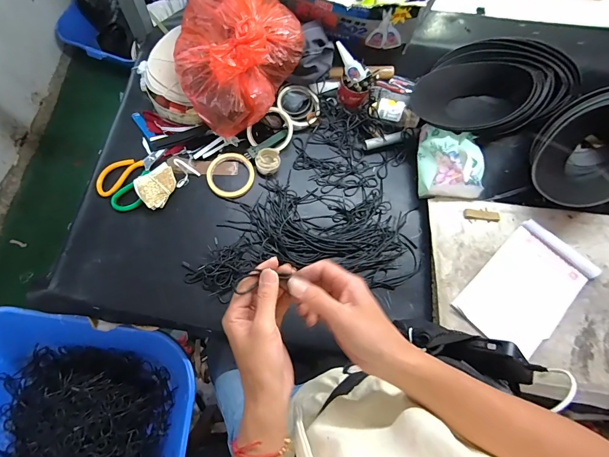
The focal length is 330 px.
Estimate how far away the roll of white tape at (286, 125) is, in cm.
67.6
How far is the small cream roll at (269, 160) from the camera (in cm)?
66.9
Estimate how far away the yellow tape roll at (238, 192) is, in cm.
67.8
